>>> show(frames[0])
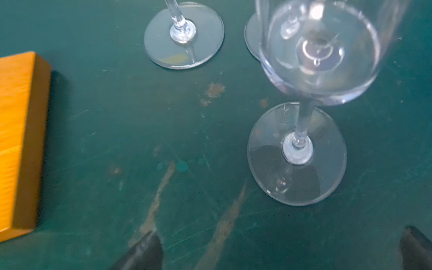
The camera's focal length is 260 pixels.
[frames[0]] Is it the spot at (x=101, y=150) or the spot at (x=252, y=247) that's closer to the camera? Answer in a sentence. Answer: I'd say the spot at (x=252, y=247).
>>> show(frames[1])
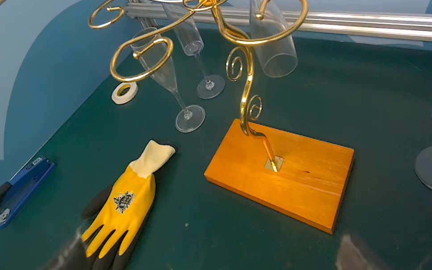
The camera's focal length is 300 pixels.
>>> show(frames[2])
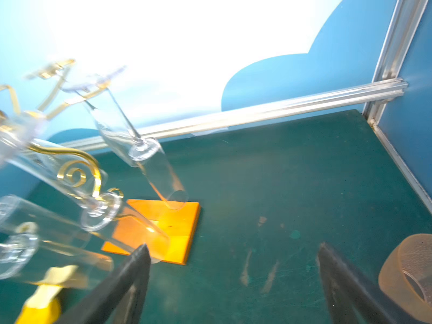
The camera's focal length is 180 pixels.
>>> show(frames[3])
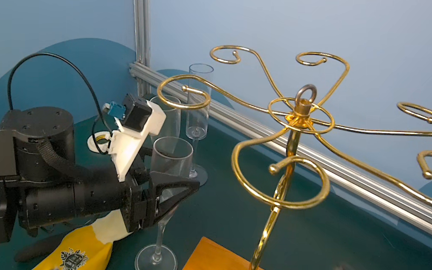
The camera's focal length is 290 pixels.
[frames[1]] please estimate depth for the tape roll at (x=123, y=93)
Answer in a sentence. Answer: The depth is 80.8 cm.
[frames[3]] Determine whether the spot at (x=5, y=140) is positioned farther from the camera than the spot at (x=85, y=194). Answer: no
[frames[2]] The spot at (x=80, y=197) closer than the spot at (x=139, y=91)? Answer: yes
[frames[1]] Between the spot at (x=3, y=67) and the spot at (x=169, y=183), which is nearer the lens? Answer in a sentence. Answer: That would be the spot at (x=169, y=183).
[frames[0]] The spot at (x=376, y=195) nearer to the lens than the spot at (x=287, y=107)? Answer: yes
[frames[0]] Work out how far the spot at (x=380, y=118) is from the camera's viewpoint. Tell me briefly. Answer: Estimated at 17.8 cm.
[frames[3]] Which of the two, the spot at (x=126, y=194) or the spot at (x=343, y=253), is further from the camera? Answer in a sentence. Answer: The spot at (x=343, y=253) is farther.
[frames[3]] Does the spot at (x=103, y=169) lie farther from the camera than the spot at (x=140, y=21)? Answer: no
